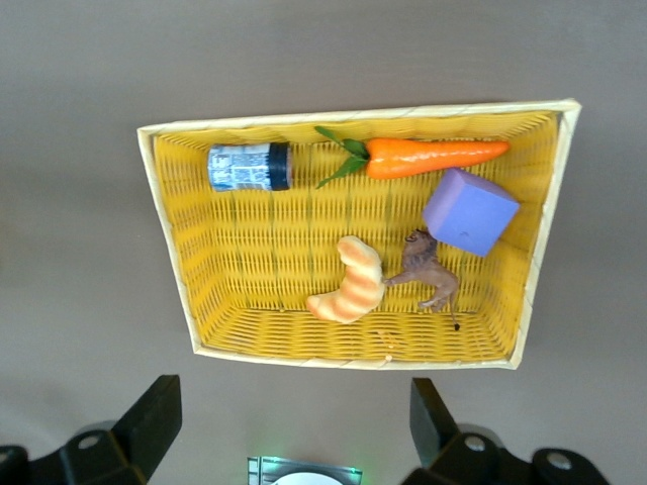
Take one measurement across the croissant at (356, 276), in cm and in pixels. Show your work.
Real size ~ 9.9 cm
Edges: (333, 319), (372, 248)
Size in the image = sqrt((372 - 333)**2 + (319 - 248)**2) = 81 px
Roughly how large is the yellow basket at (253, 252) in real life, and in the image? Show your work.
Real size ~ 38.5 cm
Edges: (169, 251), (548, 233)
Size in the image = sqrt((548 - 169)**2 + (251 - 233)**2) = 379 px
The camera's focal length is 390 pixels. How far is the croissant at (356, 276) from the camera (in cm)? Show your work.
Depth = focal length * real size / size in the image = 390 * 9.9 / 81 = 47.7 cm
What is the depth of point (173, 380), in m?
0.143
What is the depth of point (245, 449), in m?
0.653
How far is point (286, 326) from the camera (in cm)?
50.3
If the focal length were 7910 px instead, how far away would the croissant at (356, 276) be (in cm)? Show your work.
Depth = focal length * real size / size in the image = 7910 * 9.9 / 81 = 966.8 cm
